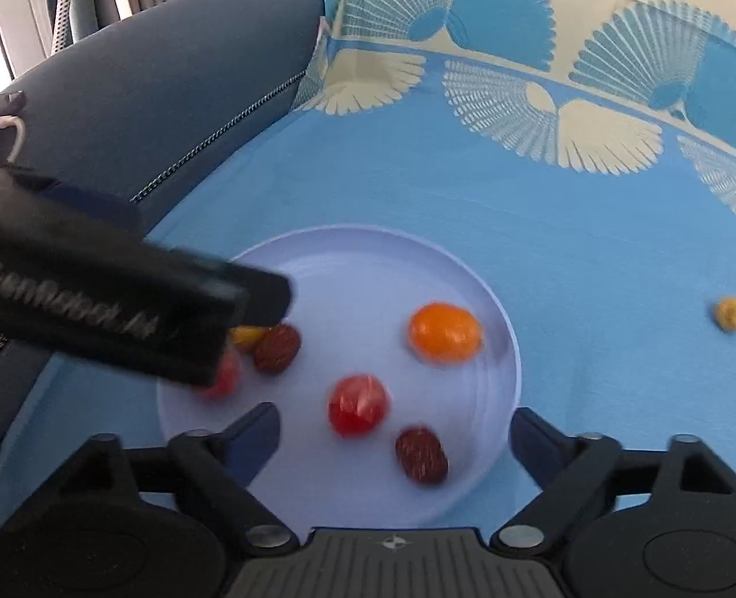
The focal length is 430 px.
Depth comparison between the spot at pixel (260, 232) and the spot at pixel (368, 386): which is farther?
spot at pixel (260, 232)
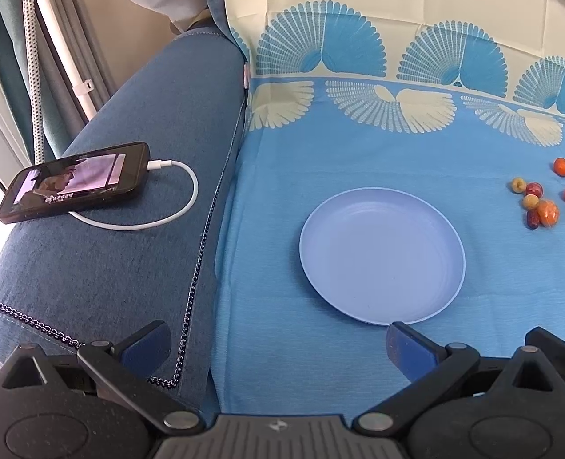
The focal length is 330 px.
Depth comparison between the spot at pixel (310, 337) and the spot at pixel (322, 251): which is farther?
spot at pixel (322, 251)
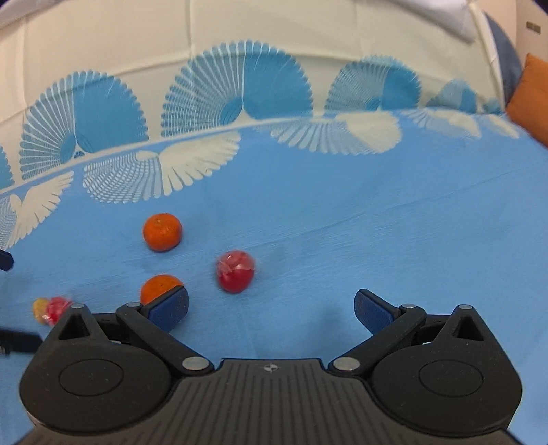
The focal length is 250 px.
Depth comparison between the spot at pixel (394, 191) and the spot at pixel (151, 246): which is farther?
spot at pixel (394, 191)
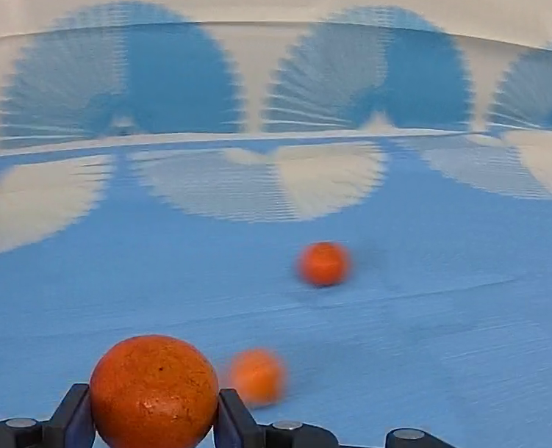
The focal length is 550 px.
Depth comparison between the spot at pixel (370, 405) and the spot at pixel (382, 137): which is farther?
spot at pixel (382, 137)
